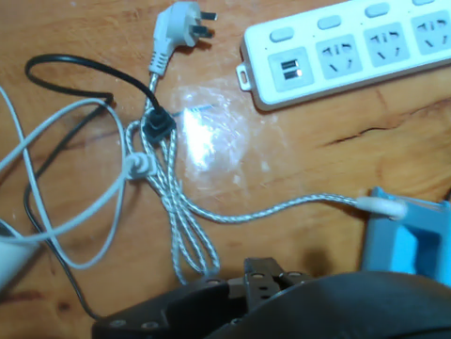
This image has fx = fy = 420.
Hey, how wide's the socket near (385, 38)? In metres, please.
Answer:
0.032 metres.
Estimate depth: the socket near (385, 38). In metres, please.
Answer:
0.364 metres.
